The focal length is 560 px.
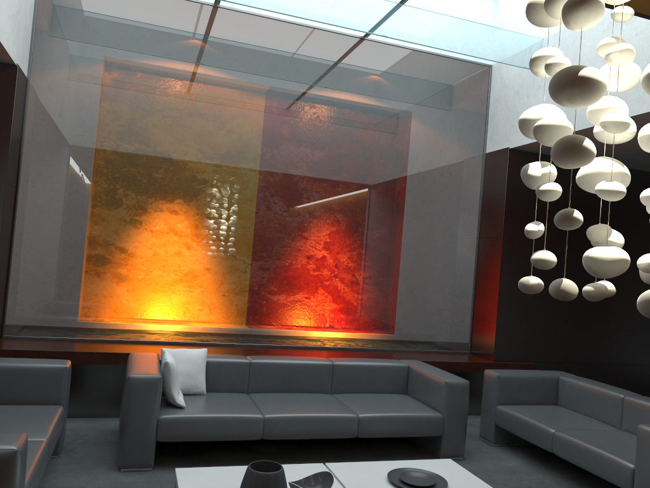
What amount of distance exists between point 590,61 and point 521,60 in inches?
29.9

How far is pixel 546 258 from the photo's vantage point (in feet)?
5.56

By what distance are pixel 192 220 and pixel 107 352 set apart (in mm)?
1538

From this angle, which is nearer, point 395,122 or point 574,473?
point 574,473

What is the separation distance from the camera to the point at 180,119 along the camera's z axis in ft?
18.7

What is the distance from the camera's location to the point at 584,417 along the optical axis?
16.1 ft

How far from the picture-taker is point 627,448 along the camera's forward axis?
404 cm

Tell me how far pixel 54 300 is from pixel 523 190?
508cm

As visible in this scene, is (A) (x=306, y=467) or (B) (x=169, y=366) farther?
(B) (x=169, y=366)

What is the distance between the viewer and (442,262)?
6.63 meters

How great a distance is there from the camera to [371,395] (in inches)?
198

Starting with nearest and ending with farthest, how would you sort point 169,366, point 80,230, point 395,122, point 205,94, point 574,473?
1. point 169,366
2. point 574,473
3. point 80,230
4. point 205,94
5. point 395,122

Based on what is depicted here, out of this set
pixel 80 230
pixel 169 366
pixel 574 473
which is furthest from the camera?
pixel 80 230

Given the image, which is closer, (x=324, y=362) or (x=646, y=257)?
(x=646, y=257)

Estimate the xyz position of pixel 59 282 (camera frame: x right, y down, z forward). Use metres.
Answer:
(-2.52, 0.36, 5.34)

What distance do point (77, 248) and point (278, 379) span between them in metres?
2.32

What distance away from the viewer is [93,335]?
543 centimetres

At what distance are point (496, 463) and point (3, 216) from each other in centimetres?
466

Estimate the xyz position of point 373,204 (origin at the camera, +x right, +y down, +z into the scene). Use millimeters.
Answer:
(548, -441, 6356)

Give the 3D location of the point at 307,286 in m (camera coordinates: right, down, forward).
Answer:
(-0.19, 0.46, 6.11)

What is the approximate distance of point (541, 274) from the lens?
21.3 feet

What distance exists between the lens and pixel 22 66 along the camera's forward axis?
5037 millimetres

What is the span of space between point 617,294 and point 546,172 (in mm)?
5761
